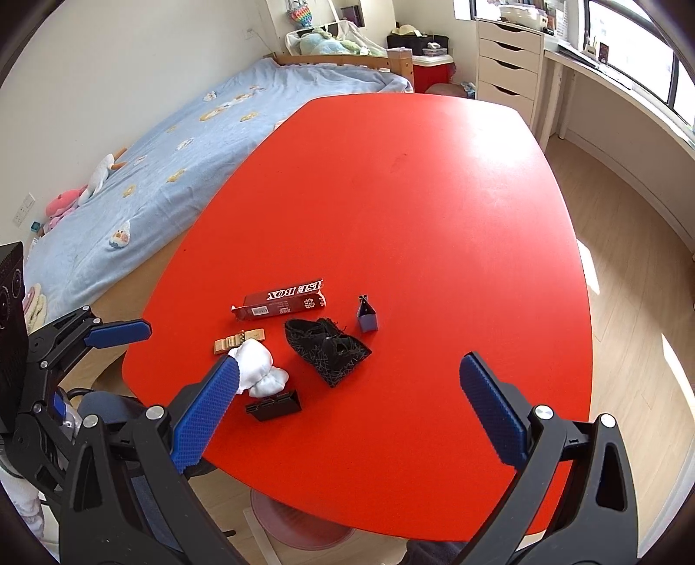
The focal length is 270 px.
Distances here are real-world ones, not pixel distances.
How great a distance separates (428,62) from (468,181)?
1.696 metres

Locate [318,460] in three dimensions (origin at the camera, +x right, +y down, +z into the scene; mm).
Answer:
(-22, 139, 175)

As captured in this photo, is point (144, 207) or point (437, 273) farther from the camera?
point (144, 207)

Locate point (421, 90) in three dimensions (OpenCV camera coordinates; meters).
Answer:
(0.511, -1.321, 1.450)

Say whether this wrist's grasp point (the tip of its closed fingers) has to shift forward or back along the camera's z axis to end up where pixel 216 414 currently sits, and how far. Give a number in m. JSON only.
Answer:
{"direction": "back", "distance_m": 0.045}

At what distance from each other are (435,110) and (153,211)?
69.4 cm

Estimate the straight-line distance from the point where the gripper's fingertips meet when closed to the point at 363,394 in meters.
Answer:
0.089

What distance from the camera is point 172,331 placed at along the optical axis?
26.4 cm

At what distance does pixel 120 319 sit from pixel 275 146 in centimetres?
64.8

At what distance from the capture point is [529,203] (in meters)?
0.273

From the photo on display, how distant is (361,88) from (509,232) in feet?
2.322

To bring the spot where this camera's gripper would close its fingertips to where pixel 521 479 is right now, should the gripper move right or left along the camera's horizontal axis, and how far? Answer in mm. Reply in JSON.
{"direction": "right", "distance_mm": 41}

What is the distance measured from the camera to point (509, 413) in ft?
0.220

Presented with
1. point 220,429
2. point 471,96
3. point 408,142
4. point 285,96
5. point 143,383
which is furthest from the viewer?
point 471,96

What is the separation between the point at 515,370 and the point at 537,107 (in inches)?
52.32

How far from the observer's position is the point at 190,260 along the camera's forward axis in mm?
321

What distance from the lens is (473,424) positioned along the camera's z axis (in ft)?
0.555

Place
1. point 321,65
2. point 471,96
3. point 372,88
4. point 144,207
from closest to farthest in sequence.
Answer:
point 144,207, point 372,88, point 321,65, point 471,96

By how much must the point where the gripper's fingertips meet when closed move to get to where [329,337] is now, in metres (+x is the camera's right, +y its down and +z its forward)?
(-0.014, 0.005, 0.067)

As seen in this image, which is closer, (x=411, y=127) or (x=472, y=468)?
(x=472, y=468)

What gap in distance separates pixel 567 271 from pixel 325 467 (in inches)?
11.77

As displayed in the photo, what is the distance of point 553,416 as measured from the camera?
2.32 inches

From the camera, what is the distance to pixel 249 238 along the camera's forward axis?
0.318 m

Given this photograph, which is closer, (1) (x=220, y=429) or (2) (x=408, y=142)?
(1) (x=220, y=429)

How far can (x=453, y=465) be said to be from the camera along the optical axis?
15.5 centimetres

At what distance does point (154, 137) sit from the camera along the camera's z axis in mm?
1043

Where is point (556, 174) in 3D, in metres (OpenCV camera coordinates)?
(1.050, -0.541, 0.955)
